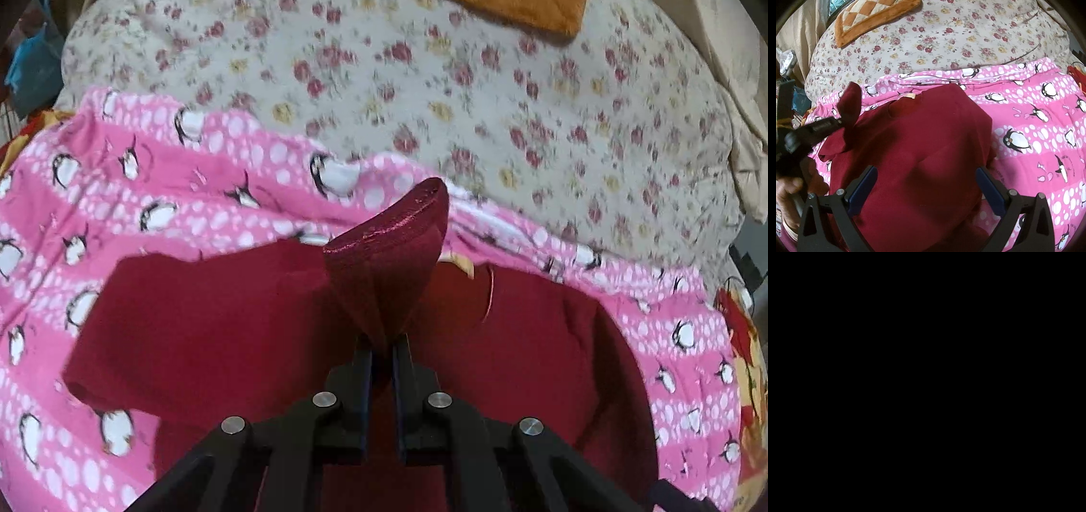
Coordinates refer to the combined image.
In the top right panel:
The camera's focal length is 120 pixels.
Q1. Give me the difference in range between the spot at pixel x=988, y=85 and the spot at pixel x=879, y=153, the first being farther. Round it. Answer in a sentence.
A1. The spot at pixel x=988, y=85 sits deeper in the scene than the spot at pixel x=879, y=153, by 0.05 m.

Q2. Give me the difference in range between the spot at pixel x=885, y=79 and the spot at pixel x=996, y=82, the first being farther. Round it. Answer in a sentence.
A2. The spot at pixel x=885, y=79 sits deeper in the scene than the spot at pixel x=996, y=82, by 0.06 m.

Q3. What's the z-distance of the spot at pixel x=948, y=101 from the camera? Round it. Answer in a sentence.
A3. Measured from the camera, the spot at pixel x=948, y=101 is 0.25 m away.

Q4. Work out how far the spot at pixel x=885, y=79 is from the spot at pixel x=996, y=82. Round it. Answer in a sentence.
A4. The segment joining the spot at pixel x=885, y=79 and the spot at pixel x=996, y=82 has a length of 0.32 m.

Q5. What depth does the camera see the spot at pixel x=898, y=147 at? Round it. Answer in a sentence.
A5. The estimated depth of the spot at pixel x=898, y=147 from the camera is 0.22 m.

Q6. Depth to the spot at pixel x=922, y=92, please. Round it. Answer in a sentence.
A6. Measured from the camera, the spot at pixel x=922, y=92 is 0.32 m away.

Q7. how far is it the spot at pixel x=879, y=153 to the spot at pixel x=898, y=147
Round it. Answer in a sentence.
A7. The estimated distance from the spot at pixel x=898, y=147 to the spot at pixel x=879, y=153 is 0.04 m.

